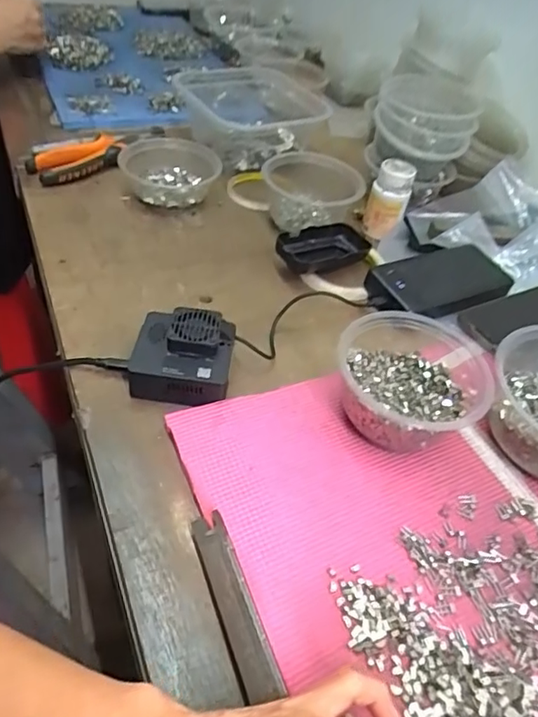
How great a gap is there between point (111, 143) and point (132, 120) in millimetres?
96

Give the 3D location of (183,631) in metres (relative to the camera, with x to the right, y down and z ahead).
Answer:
(-0.051, 0.161, 0.317)

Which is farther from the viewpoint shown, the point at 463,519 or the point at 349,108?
the point at 349,108

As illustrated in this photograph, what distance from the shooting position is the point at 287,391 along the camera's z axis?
442mm

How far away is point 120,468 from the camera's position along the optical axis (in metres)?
0.389

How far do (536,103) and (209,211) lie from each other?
0.642 m

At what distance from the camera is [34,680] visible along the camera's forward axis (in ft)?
0.825

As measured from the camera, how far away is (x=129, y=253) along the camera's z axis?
552mm

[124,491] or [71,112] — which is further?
[71,112]

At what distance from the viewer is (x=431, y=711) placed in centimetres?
29.4

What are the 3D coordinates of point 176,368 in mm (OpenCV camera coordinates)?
(-72, 8, 417)

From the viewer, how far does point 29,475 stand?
40.94 inches

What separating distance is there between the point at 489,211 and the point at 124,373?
0.496 meters

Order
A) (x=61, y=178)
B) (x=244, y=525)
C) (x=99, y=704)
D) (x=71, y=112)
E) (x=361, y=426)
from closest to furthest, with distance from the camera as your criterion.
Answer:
(x=99, y=704) < (x=244, y=525) < (x=361, y=426) < (x=61, y=178) < (x=71, y=112)

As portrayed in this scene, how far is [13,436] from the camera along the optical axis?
0.918 metres

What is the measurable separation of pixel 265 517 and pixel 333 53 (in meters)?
0.818

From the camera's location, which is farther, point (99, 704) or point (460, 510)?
point (460, 510)

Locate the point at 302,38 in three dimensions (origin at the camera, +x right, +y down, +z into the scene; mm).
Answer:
(64, -599, 1005)

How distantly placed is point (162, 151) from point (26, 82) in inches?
11.68

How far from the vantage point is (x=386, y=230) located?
0.628m

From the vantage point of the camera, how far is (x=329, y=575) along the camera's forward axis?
34.2 cm

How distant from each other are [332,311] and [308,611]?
0.299m

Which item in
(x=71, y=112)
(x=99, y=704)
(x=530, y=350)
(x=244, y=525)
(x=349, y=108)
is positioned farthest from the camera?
(x=349, y=108)
